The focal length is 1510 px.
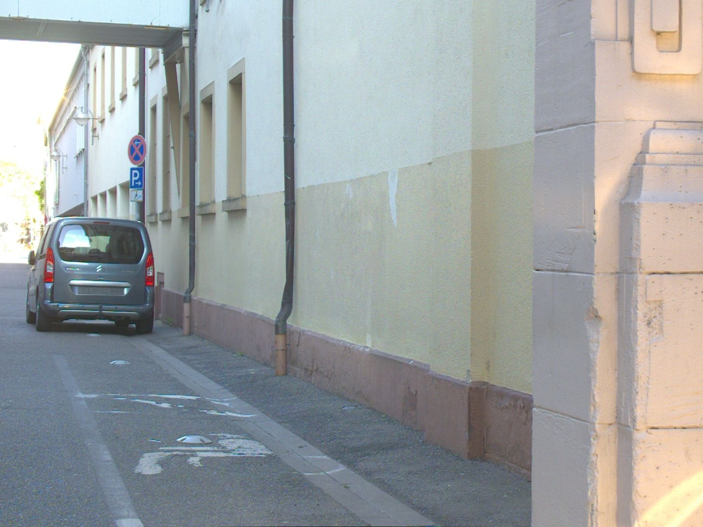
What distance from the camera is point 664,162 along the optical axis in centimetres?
342

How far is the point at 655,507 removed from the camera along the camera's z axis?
337 cm

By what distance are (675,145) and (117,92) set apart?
130 ft

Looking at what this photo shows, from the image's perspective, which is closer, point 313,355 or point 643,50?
point 643,50

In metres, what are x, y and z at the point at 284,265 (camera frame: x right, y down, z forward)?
(-0.69, 0.02, 15.60)

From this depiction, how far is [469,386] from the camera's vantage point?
871 cm

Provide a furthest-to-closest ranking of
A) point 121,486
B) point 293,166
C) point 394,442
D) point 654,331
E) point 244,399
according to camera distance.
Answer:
point 293,166, point 244,399, point 394,442, point 121,486, point 654,331

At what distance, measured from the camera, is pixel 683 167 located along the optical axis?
3.42 m

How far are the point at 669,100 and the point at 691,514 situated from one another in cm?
93

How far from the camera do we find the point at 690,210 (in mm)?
3394

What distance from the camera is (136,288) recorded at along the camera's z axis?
2290 centimetres

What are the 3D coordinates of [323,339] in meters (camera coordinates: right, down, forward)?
(-0.25, 0.67, 13.35)

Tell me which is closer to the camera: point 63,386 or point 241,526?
point 241,526

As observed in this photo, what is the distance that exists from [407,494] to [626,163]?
14.9 ft

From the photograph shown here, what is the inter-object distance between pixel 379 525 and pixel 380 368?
4.26 metres

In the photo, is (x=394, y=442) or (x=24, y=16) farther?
(x=24, y=16)

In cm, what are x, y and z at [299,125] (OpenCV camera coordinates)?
(-48, -128, 1409)

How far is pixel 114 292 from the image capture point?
2274cm

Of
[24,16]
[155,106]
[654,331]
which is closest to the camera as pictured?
[654,331]

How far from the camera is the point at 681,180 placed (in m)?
3.40

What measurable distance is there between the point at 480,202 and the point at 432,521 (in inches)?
84.6

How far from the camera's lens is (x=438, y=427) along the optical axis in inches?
365

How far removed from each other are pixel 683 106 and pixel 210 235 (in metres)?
18.6
